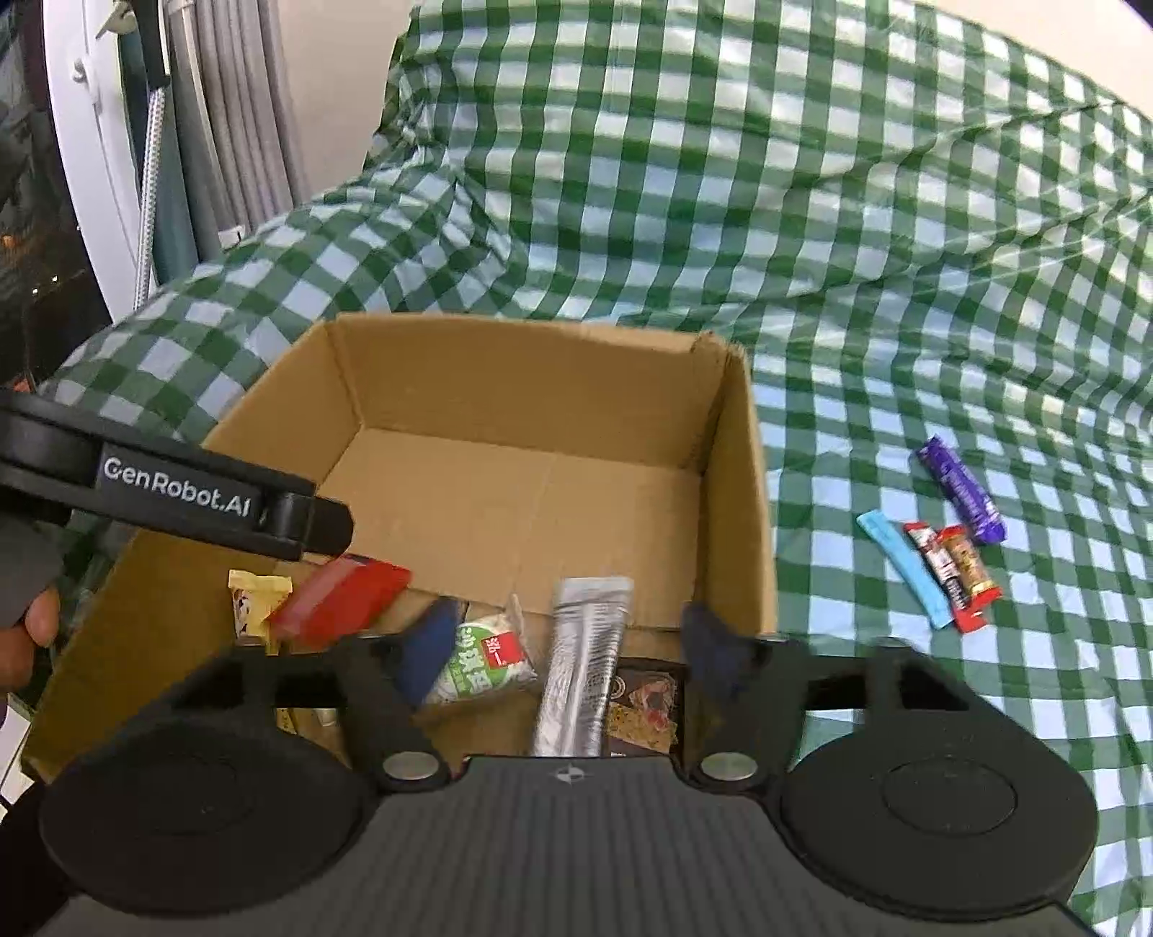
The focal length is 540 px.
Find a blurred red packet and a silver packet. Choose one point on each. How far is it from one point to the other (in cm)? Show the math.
Blurred red packet: pixel (339, 602), depth ≈ 26.4 cm
Silver packet: pixel (584, 675), depth ≈ 24.2 cm
Offset across the image ≈ 13.2 cm
Depth offset = 26.4 − 24.2 = 2.2 cm
Straight-line distance = √(offset across the image² + depth offset²) = √(13.2² + 2.2²) = 13.4 cm
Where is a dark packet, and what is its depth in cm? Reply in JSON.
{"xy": [646, 711], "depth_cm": 23.3}
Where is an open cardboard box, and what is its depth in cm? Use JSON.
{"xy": [519, 361], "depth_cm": 34.2}
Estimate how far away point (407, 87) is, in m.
0.528
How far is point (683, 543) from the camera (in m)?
0.325
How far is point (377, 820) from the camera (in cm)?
4.6
